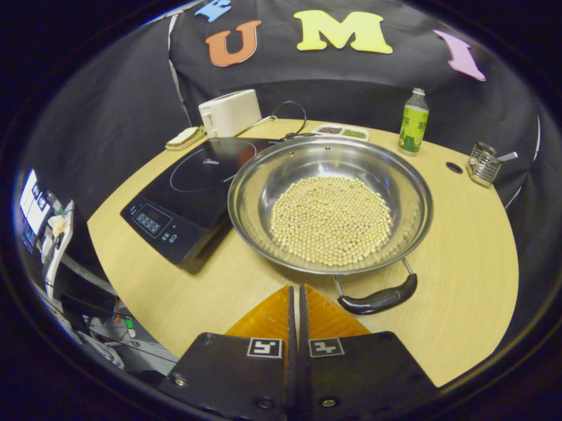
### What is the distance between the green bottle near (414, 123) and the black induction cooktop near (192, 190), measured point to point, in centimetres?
51.5 centimetres

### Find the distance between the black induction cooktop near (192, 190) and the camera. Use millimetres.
308 millimetres

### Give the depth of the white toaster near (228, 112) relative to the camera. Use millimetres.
511 millimetres

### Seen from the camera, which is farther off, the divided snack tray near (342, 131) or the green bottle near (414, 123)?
The divided snack tray

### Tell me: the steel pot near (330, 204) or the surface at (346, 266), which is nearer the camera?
The surface at (346, 266)

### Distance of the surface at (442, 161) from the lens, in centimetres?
36.8 centimetres

